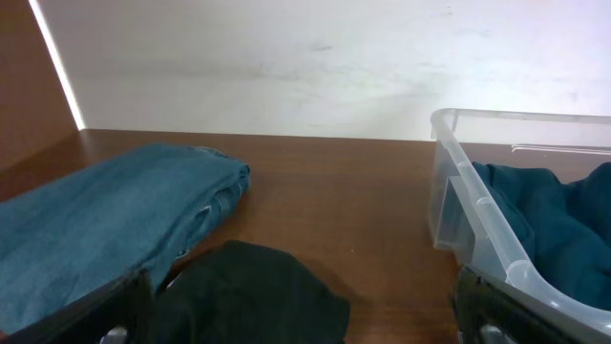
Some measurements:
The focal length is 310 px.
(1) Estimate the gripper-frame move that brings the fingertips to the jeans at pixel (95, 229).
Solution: Left by 20.2 centimetres; down by 10.7 centimetres; forward by 17.0 centimetres.
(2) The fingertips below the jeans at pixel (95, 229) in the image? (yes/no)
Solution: Yes.
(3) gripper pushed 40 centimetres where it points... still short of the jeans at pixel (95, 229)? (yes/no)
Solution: No.
